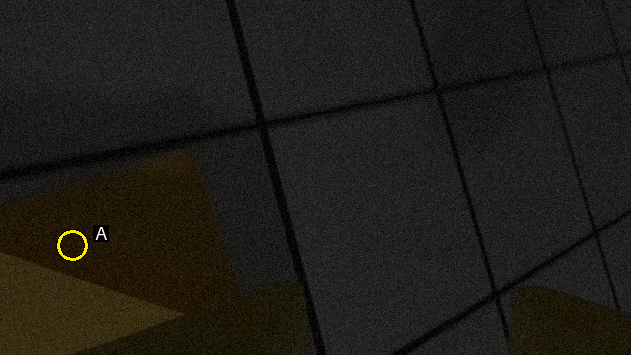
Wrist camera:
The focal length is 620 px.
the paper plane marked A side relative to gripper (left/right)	Left
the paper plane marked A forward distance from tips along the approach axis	69mm
